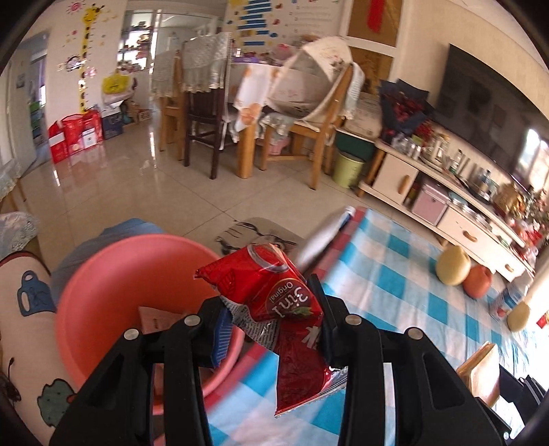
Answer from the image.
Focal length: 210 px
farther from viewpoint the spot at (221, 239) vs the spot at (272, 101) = spot at (272, 101)
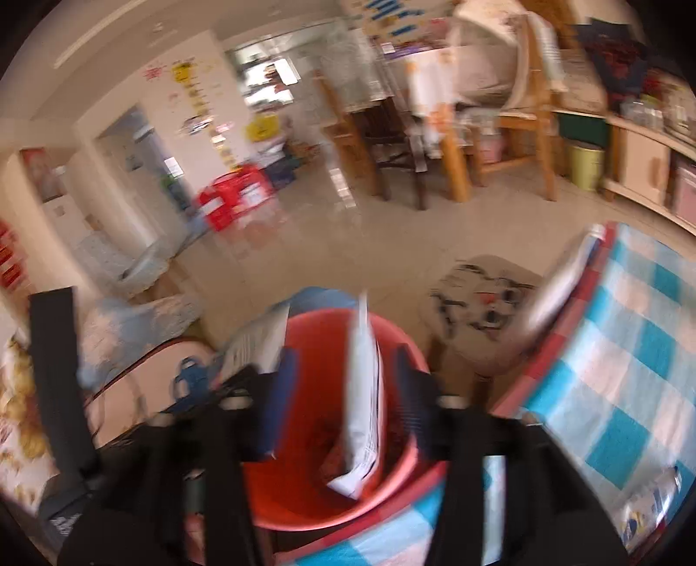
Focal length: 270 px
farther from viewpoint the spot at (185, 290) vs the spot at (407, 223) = spot at (185, 290)
